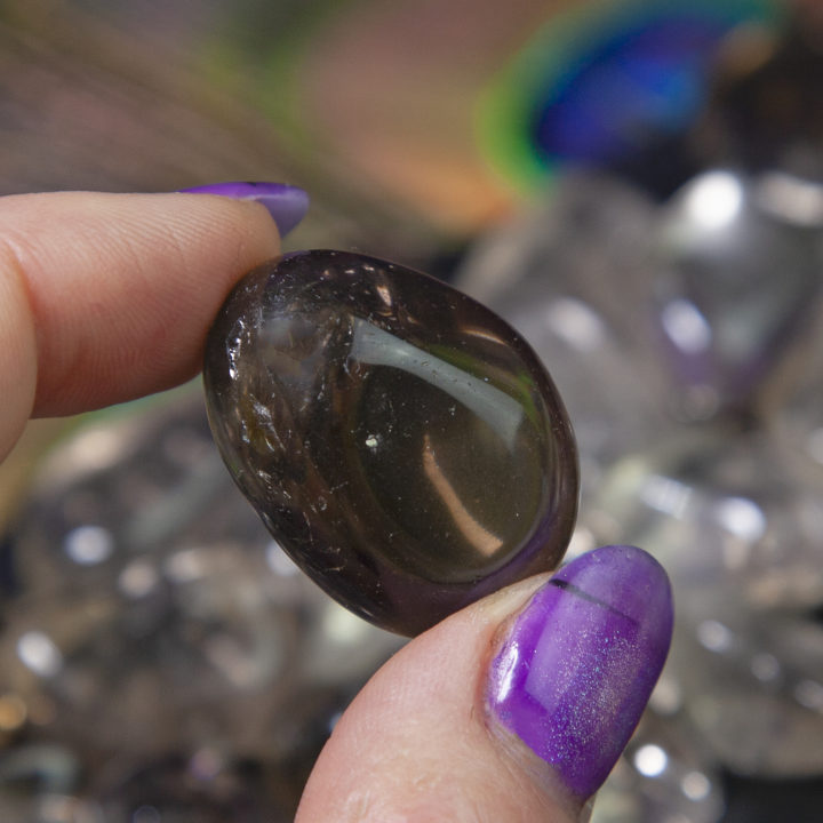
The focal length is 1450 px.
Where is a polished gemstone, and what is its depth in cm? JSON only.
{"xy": [390, 436], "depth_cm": 10.4}
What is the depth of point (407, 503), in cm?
10.4
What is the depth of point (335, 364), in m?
0.10
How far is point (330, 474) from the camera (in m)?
0.10
